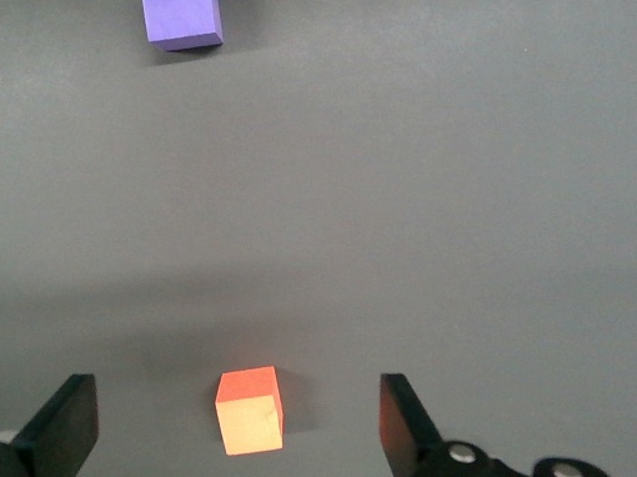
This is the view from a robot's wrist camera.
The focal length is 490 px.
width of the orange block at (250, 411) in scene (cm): 6.8
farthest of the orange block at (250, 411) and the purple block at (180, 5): orange block
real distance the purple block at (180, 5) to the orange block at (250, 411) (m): 0.395
